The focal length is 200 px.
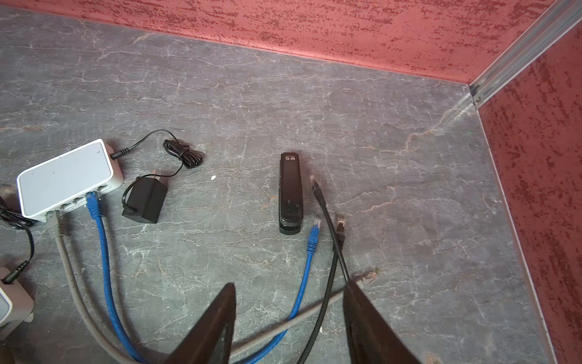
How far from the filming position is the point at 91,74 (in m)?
0.370

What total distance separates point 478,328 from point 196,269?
351 millimetres

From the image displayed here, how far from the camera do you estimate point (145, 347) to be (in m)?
0.221

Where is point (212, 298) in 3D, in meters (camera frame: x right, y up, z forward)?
(-0.090, -0.136, 0.244)

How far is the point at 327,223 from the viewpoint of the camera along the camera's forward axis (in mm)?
278

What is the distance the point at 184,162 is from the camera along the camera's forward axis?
0.306 metres

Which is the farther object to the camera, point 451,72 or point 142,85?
point 451,72

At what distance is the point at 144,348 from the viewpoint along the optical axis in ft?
0.726

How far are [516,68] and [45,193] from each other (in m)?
0.777

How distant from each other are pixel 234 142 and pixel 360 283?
0.860 ft

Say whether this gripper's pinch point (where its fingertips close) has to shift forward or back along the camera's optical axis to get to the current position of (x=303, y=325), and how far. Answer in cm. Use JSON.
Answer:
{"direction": "forward", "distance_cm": 14.5}

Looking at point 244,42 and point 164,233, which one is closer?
point 164,233

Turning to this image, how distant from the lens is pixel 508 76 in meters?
0.398

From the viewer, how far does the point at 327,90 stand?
391 millimetres

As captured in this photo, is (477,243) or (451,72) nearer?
(477,243)

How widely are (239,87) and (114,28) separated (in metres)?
0.304

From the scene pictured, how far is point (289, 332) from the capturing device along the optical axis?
0.235m

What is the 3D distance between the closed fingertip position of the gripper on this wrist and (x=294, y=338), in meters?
0.185

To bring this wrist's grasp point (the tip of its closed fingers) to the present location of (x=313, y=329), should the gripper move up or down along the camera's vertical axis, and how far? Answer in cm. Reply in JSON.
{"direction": "down", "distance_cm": 10.9}

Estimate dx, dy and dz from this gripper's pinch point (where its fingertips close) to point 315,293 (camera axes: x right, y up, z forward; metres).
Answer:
(0.036, -0.085, 0.159)

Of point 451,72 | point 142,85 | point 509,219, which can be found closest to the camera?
point 509,219

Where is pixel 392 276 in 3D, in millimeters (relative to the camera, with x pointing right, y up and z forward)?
(137, -121, 266)

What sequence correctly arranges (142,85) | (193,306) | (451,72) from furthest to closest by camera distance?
(451,72) > (142,85) > (193,306)

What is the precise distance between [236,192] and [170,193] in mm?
92

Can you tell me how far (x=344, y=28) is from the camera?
0.392m

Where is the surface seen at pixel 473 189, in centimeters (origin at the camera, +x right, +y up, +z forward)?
(29.5, -1.9, 32.4)

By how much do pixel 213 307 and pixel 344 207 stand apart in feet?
0.817
